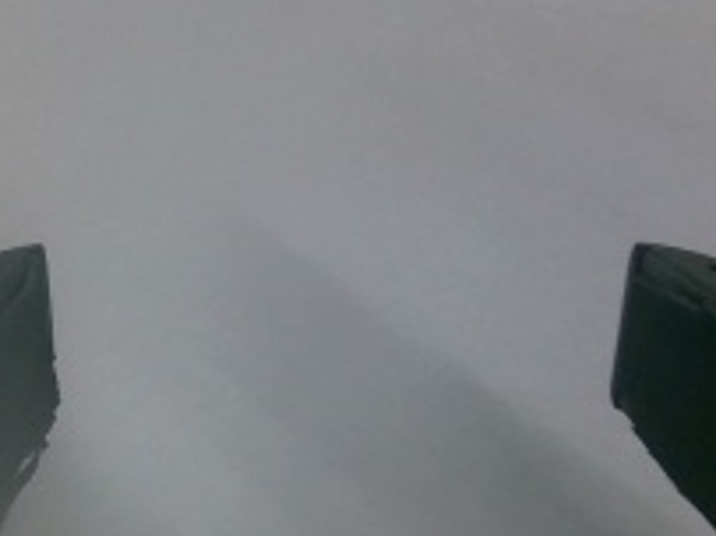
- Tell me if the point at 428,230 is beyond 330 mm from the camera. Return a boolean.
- false
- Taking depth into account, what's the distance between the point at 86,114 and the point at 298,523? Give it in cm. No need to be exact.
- 11 cm
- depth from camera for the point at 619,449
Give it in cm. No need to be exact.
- 14 cm
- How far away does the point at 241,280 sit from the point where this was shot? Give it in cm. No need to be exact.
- 15 cm
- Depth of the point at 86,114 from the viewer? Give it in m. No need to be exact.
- 0.18 m
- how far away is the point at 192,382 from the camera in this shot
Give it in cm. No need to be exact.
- 15 cm
